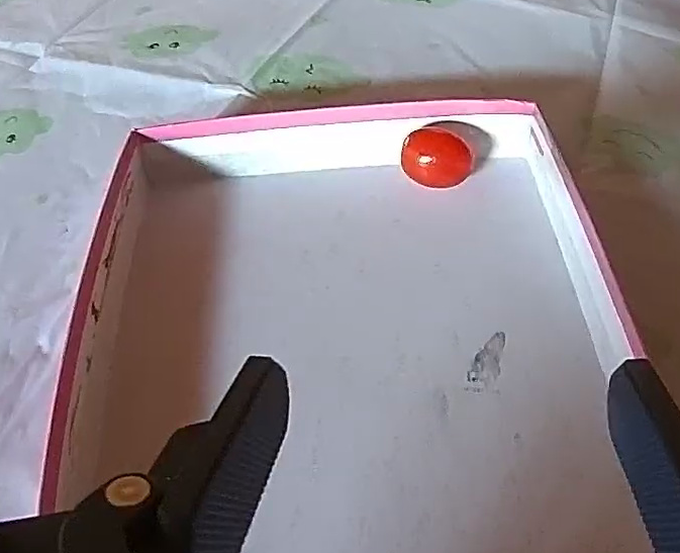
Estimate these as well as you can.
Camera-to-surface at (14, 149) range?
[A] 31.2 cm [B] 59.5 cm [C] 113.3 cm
[A] 31.2 cm
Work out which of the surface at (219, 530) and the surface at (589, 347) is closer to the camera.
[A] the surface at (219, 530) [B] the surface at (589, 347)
[A] the surface at (219, 530)
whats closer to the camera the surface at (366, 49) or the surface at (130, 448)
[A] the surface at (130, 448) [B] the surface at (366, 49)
[A] the surface at (130, 448)
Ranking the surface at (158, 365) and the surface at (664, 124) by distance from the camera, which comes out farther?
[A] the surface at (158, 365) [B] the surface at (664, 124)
[B] the surface at (664, 124)
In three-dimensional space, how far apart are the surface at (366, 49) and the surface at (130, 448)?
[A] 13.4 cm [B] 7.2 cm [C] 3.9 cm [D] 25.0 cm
[D] 25.0 cm
